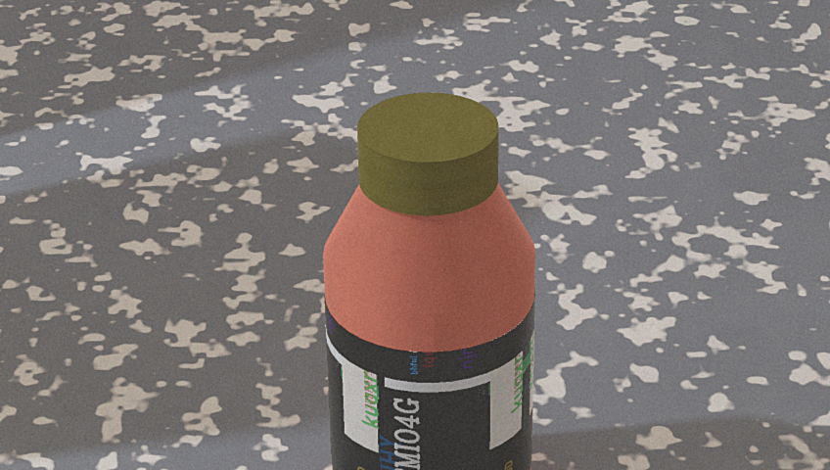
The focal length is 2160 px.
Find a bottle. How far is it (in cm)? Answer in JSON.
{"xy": [430, 298], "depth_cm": 45.5}
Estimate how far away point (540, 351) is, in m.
0.567
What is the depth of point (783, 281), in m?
0.593
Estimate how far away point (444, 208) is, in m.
0.452
